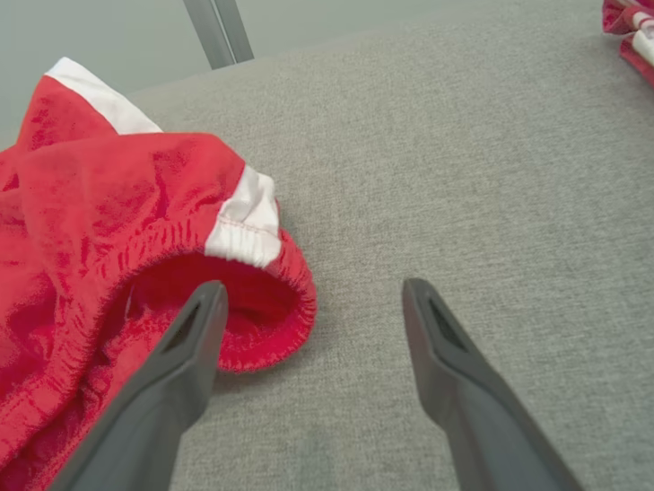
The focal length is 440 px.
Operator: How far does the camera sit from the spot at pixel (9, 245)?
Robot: 16.8 cm
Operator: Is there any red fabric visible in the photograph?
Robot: Yes, red fabric is visible in the photograph.
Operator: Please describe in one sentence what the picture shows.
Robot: The picture shows a red garment with white bands lying on a grey textured surface beneath two dark gripper fingers, with another red and white piece of fabric at the upper right edge.
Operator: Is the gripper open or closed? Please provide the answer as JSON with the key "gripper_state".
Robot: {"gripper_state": "open"}
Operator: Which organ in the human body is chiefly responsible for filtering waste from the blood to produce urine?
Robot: The kidneys
